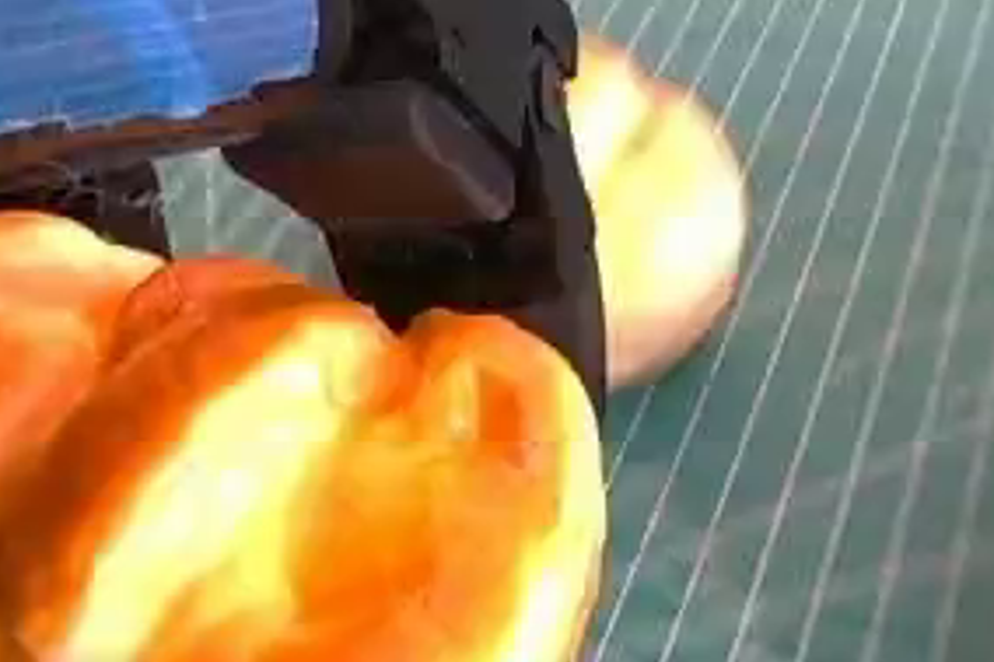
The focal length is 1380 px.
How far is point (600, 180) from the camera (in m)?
0.240
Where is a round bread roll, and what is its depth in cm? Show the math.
Location: (656, 155)
Edge pixels: (645, 73), (688, 350)
Size in pixels = √((688 - 645)² + (350 - 73)²) = 280 px
Real size ≈ 5.2 cm
Depth = focal length × real size / size in pixels = 1380 × 5.2 / 280 = 25.6 cm
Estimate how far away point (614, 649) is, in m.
0.220
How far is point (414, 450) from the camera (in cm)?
12.1
